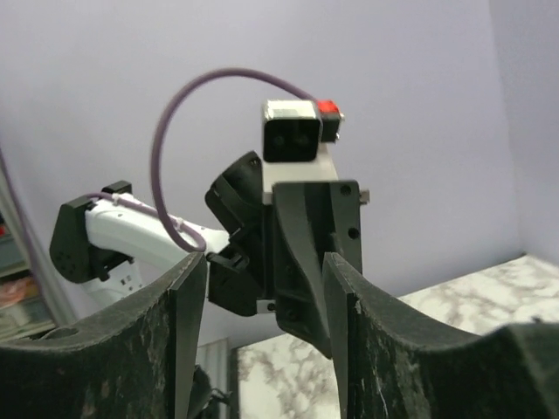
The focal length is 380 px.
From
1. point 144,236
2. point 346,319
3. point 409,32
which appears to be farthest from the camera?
point 409,32

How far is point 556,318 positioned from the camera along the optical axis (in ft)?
2.186

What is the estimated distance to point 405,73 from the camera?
0.778 meters

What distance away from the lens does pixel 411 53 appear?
0.770 metres

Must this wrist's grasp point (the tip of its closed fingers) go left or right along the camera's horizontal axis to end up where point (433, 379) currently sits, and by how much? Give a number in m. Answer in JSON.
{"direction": "right", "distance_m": 0.025}

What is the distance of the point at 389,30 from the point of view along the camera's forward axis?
2.471 feet

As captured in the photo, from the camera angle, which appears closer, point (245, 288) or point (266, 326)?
point (245, 288)

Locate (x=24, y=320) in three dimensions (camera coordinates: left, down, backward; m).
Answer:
(1.473, 0.644, -2.169)

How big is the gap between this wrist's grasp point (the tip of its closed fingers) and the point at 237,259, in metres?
0.236

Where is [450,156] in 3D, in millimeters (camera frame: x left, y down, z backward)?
(-378, -117, -838)

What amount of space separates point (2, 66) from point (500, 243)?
1.113 metres

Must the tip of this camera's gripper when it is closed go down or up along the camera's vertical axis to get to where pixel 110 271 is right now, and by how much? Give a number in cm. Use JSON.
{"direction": "down", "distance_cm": 6.2}

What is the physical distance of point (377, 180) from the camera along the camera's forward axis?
83.0 centimetres

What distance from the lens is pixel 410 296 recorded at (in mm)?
850

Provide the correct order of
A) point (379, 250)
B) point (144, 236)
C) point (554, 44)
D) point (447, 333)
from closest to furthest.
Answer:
point (447, 333) → point (144, 236) → point (554, 44) → point (379, 250)

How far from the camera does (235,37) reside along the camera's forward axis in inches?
28.33

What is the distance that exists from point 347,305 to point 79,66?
76.8cm

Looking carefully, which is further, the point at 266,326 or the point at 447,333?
the point at 266,326

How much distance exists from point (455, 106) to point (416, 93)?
0.316ft

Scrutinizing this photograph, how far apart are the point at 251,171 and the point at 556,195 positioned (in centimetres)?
71.9

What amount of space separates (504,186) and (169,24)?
2.623ft

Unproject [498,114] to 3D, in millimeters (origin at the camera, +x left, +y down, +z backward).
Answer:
(-481, -209, -829)

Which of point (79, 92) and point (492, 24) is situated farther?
point (492, 24)

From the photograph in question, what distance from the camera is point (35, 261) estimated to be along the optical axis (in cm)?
75.3

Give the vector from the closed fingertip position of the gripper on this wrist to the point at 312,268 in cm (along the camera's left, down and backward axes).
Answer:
(-2.4, 1.5, -7.7)

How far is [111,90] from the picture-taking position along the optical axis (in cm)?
71.4

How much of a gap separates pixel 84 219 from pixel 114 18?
0.433 metres
